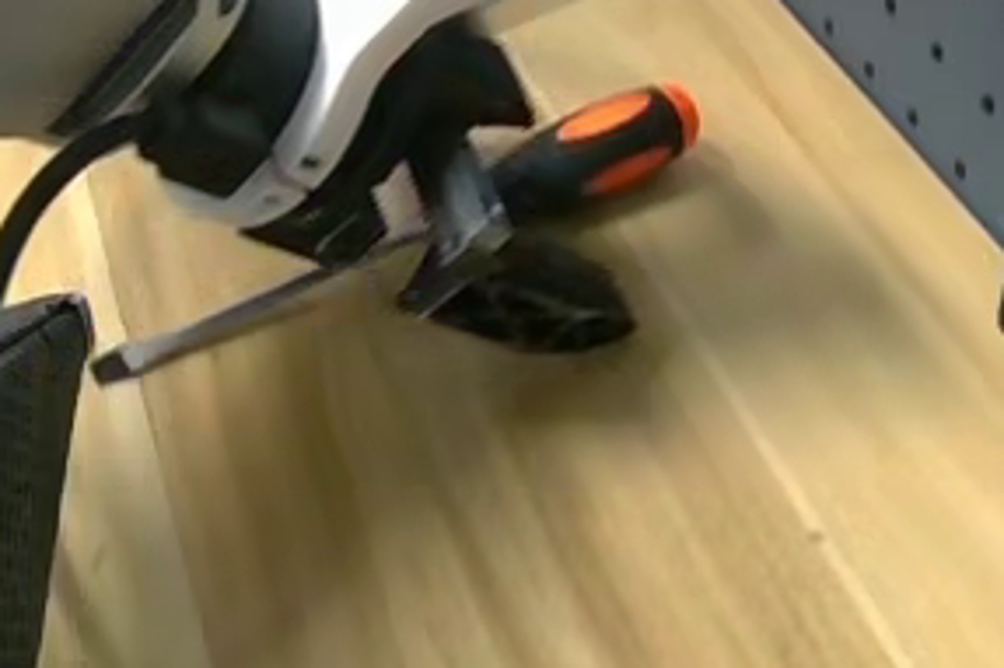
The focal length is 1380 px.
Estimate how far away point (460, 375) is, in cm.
33.8
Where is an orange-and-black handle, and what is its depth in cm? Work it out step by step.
Pixel: (620, 141)
Opposite edges: (577, 110), (618, 192)
Apparent size = √((618 - 577)² + (192 - 110)²) = 92 px
Actual size ≈ 2.5 cm
Depth = focal length × actual size / apparent size = 1380 × 2.5 / 92 = 37.5 cm
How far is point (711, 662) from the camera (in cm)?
28.6
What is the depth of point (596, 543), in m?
0.30
